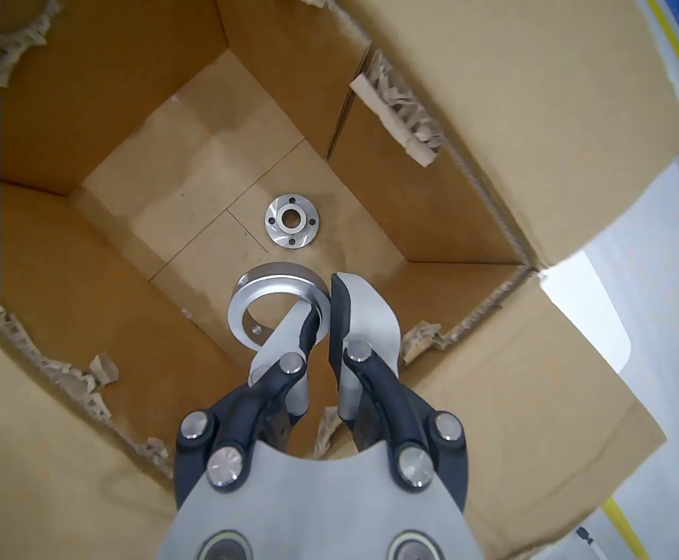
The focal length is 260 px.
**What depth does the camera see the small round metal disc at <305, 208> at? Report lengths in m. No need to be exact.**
0.27

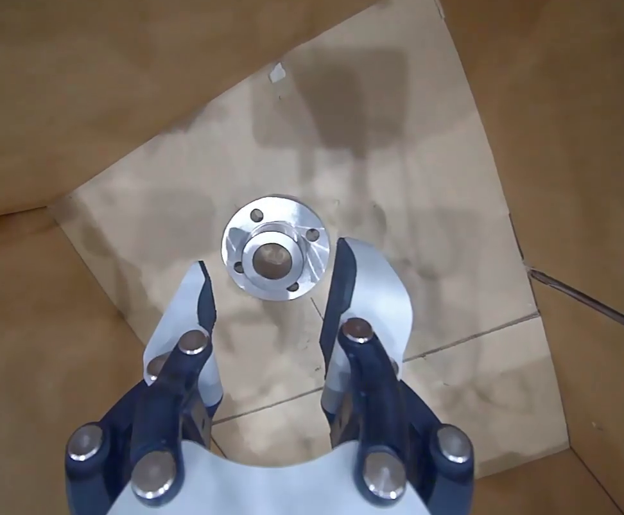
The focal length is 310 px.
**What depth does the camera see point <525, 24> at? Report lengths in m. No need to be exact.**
0.09

